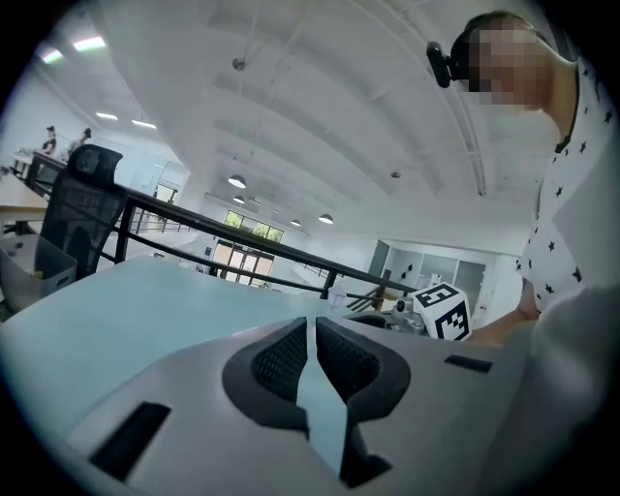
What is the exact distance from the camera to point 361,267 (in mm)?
4841

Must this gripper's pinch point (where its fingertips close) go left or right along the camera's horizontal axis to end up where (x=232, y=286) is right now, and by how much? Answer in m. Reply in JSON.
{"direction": "left", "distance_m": 0.378}

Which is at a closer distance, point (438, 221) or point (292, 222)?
point (438, 221)

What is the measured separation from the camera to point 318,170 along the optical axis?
436.1cm

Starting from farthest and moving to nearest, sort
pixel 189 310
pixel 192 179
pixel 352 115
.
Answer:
pixel 192 179
pixel 352 115
pixel 189 310

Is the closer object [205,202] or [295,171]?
[295,171]

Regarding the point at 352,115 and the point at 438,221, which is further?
the point at 438,221

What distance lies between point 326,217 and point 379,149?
260.0 centimetres

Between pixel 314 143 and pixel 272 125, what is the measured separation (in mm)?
1131

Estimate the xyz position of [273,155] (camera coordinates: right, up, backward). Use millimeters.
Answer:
(-1137, 2783, -3976)

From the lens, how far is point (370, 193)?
4.554 m

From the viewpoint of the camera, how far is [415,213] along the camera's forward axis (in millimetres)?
3829

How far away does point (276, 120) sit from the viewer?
2.726m

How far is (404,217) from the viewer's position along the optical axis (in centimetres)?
408.9

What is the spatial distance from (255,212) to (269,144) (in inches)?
126.10

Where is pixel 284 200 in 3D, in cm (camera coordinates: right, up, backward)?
(-123.7, 216.3, -656.1)

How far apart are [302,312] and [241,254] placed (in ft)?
23.629

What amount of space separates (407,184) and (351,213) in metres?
2.639

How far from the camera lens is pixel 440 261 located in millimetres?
3912

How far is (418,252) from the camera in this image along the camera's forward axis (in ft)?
15.173

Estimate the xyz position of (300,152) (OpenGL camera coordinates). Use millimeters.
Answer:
(-289, 2667, -3727)

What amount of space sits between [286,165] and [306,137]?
1.483 metres

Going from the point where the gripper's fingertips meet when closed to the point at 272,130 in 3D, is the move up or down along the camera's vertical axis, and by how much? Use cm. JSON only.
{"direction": "up", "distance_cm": 300.9}

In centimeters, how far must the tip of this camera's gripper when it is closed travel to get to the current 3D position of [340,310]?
81.5

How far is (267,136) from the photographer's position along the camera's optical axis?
3.338 m

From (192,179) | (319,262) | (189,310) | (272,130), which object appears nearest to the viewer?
(189,310)

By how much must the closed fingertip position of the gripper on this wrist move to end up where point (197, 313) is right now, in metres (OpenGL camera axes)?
(-0.337, -0.141, -0.229)
